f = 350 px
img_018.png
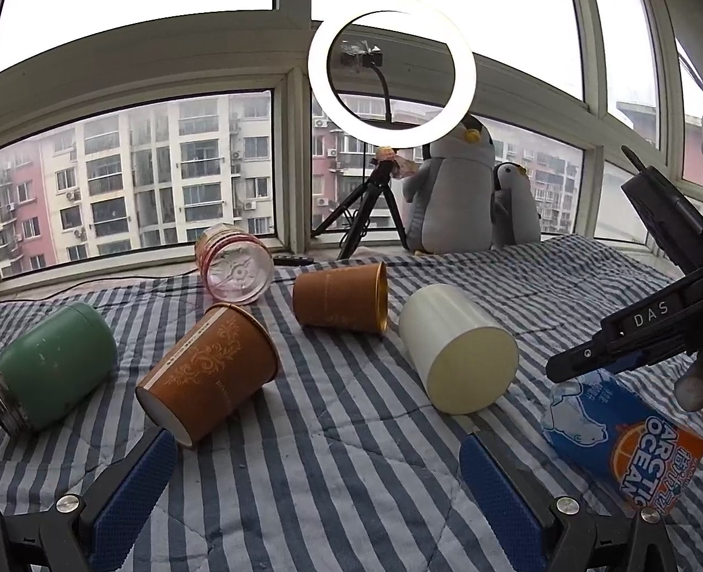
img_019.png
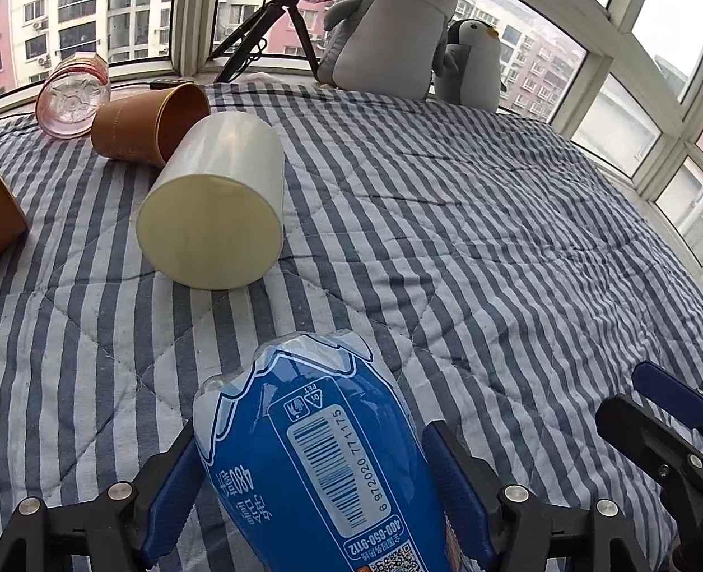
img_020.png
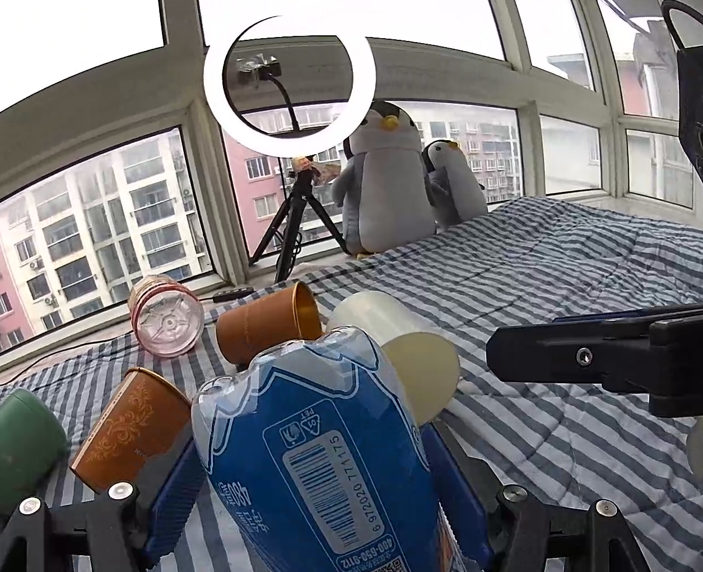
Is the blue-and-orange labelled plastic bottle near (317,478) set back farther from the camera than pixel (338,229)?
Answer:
no
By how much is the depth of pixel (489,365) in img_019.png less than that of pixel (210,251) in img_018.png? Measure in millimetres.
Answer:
168 mm
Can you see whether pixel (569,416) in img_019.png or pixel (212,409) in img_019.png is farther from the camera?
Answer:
pixel (569,416) in img_019.png
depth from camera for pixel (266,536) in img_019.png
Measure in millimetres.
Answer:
approximately 68 mm
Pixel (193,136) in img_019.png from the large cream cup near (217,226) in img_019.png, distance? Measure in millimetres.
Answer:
approximately 63 mm
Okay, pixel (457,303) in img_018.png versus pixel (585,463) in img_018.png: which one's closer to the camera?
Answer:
pixel (585,463) in img_018.png
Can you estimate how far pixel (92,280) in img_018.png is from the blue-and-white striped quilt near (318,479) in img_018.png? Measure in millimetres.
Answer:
approximately 543 mm
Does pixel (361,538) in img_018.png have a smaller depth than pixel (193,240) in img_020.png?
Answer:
yes
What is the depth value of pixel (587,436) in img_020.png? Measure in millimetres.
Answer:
approximately 175 mm
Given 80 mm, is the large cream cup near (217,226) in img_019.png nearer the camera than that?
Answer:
no
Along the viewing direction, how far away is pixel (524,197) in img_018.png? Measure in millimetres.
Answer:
approximately 685 mm
